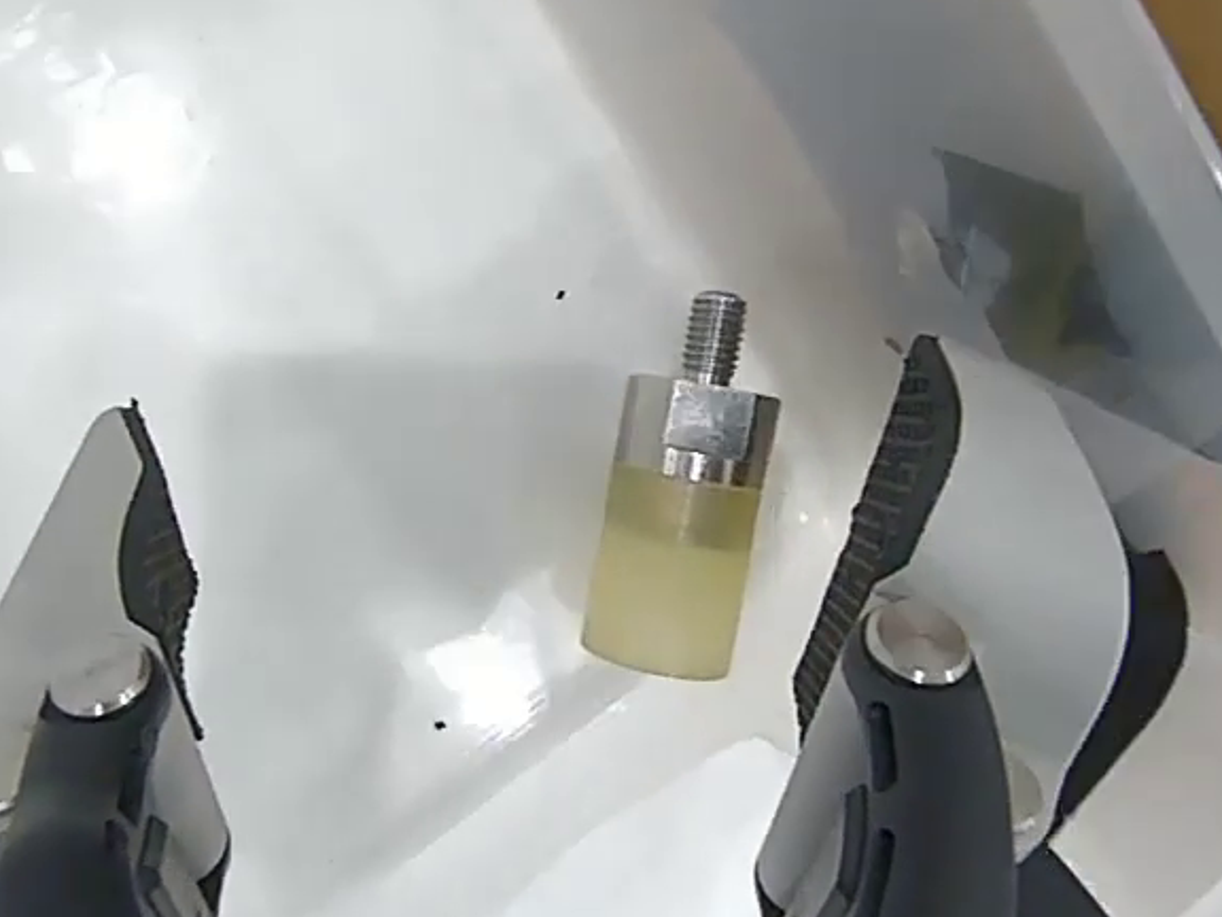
the stud aperture needed - 23 millimeters
max dimension of the stud - 61 millimeters
